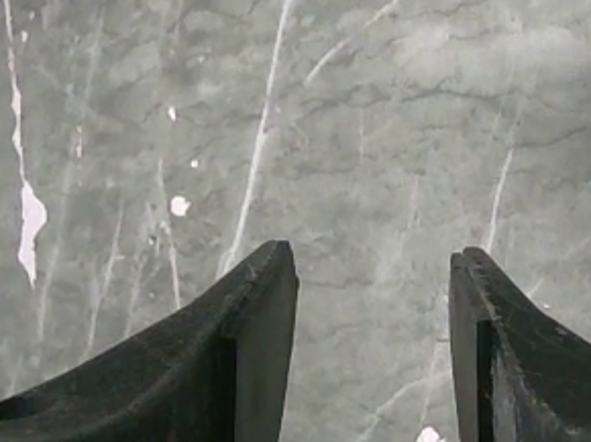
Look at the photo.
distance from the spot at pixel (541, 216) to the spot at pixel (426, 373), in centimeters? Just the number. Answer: 5.3
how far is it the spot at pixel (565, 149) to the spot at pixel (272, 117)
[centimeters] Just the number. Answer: 8.8
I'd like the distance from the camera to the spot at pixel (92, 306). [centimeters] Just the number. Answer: 29.4
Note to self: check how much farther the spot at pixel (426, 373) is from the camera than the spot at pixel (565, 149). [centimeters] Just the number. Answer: 3.3
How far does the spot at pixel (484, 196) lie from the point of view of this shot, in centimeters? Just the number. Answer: 18.8
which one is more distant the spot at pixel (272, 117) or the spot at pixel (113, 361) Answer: spot at pixel (272, 117)
